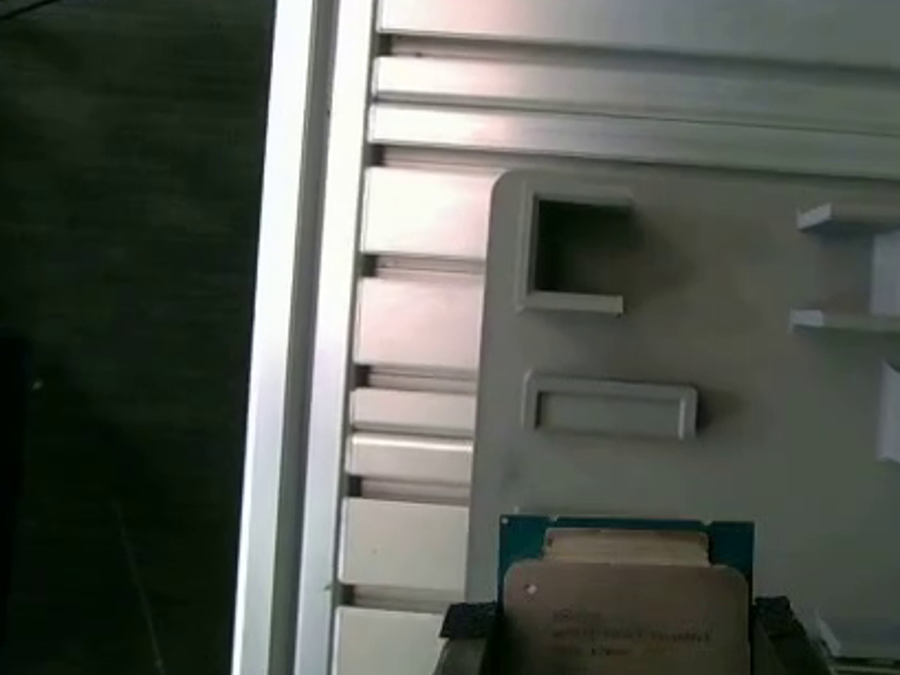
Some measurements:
Which side of the photo is the shallow rectangular pocket on, right or left?

Right

After exchanging the two side halves of this picture, would the left half contain the shallow rectangular pocket?

Yes

